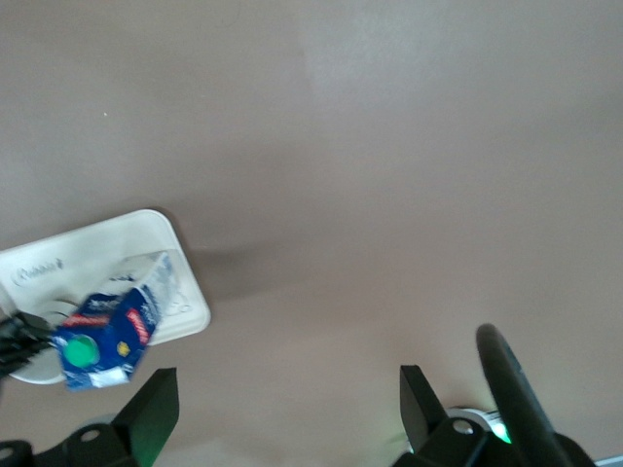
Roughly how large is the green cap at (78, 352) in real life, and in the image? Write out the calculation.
Actual span ≈ 3.4 cm
Opposite edges: (66, 358), (96, 345)
Span in the image = sqrt((96 - 66)^2 + (358 - 345)^2) = 33 px
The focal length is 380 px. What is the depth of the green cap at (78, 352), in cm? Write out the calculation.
Distance = focal length * actual span / span in the image = 380 * 3.4 / 33 = 39.2 cm
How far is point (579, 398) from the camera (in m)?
0.722
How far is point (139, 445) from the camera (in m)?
0.116
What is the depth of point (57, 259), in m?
0.576
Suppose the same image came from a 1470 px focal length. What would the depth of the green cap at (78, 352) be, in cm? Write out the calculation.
Distance = focal length * actual span / span in the image = 1470 * 3.4 / 33 = 151.5 cm
